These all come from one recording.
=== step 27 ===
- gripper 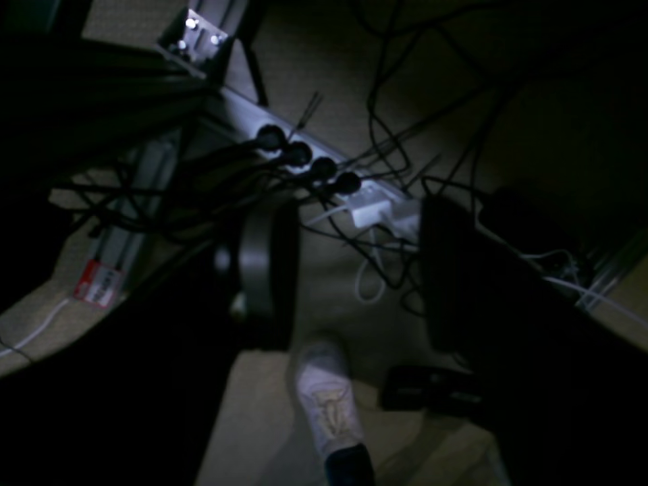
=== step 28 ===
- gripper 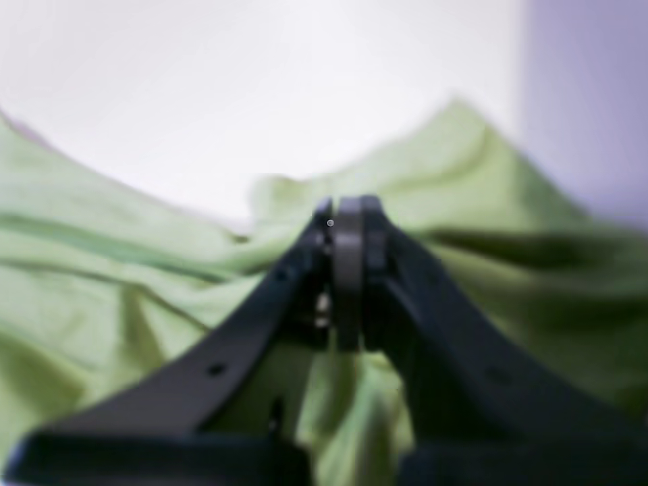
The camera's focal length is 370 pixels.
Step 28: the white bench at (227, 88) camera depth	10 in
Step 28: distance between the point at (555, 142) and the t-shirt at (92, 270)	11 in
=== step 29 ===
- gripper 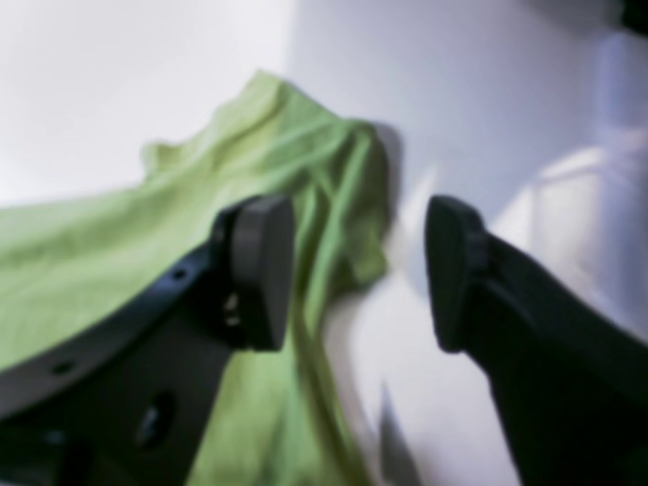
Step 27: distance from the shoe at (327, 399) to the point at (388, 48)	24 in
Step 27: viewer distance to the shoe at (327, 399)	27 in
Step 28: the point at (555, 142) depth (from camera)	6 in
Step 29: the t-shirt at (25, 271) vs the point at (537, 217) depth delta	5 in
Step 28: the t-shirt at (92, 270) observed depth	10 in
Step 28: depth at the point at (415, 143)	7 in
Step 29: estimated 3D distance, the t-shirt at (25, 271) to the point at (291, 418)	10 in
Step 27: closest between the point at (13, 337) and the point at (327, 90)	the point at (327, 90)
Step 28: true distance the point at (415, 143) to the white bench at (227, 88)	5 in
